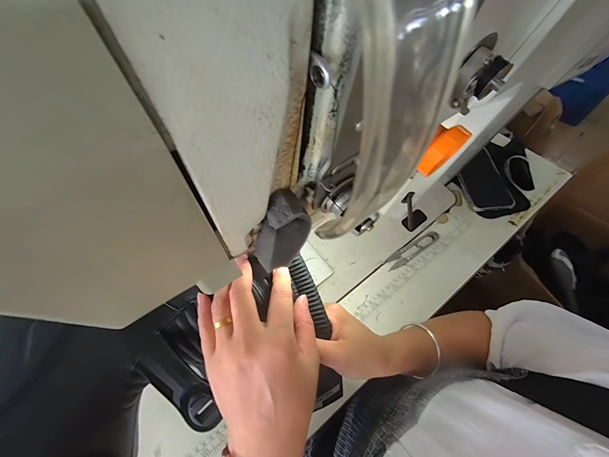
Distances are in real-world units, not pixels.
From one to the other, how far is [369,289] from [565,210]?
1086mm

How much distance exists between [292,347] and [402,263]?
0.324 metres

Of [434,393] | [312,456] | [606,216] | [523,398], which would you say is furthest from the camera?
[606,216]

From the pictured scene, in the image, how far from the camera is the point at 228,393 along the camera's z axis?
20.3cm

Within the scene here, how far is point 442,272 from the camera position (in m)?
0.461

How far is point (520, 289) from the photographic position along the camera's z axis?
0.592 meters

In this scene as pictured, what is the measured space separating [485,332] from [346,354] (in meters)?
0.210

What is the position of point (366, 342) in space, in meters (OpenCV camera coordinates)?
(0.062, 0.114, 0.267)

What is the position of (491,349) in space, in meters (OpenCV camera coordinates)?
(0.232, 0.150, 0.334)

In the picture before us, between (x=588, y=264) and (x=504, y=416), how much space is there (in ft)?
4.131

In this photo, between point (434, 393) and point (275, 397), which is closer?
point (275, 397)

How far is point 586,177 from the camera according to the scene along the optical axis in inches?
36.55

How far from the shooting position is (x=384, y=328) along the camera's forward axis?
417mm

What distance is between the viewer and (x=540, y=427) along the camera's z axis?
0.198 meters

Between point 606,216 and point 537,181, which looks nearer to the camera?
point 537,181

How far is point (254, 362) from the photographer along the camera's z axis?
0.198 metres

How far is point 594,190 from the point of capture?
3.082 ft

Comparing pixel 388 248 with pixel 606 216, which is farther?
pixel 606 216

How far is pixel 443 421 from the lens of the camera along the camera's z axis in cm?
24.7

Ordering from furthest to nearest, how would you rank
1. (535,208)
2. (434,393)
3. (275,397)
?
(535,208), (434,393), (275,397)

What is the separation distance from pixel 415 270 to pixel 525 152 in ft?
1.219

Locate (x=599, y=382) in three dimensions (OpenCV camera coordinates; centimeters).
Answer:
(22.8, 11.9, 20.8)

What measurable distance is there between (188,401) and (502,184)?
634mm
